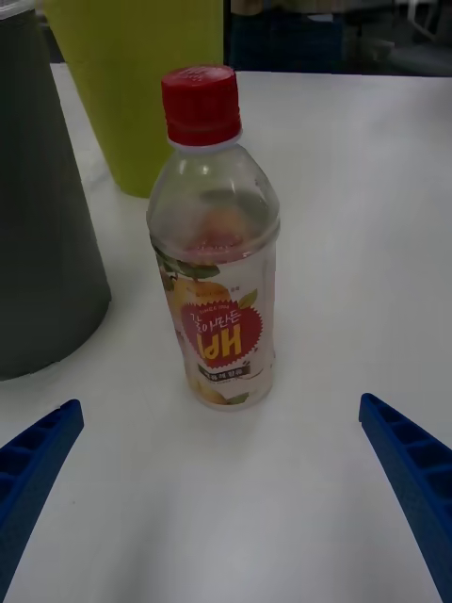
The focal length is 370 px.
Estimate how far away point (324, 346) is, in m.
0.30
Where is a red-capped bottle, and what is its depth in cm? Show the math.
Pixel: (214, 245)
Edges: (150, 238), (277, 238)
Size in pixels = 277 - 150 = 127 px
Physical size ≈ 6.3 cm
Depth = focal length · physical size / size in pixels = 370 · 6.3 / 127 = 18.4 cm
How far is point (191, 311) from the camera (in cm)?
20.1
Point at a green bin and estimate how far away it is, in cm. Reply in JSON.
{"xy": [141, 85], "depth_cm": 37.7}
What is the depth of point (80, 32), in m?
0.35
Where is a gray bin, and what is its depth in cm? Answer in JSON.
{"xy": [42, 216], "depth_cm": 23.5}
